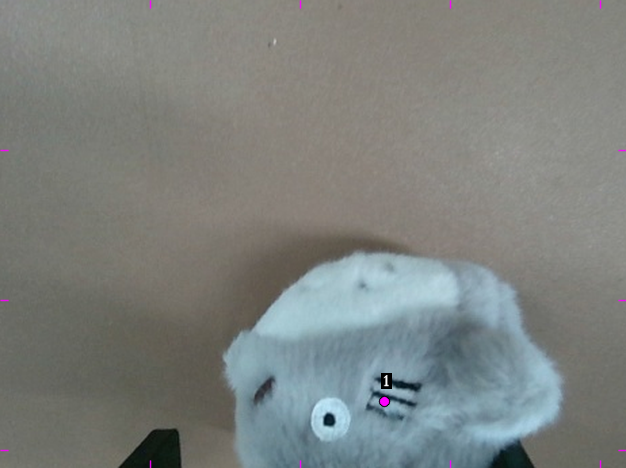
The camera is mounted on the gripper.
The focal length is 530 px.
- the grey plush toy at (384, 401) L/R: Right.
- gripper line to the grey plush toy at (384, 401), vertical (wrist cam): Up by 3.0 centimetres.
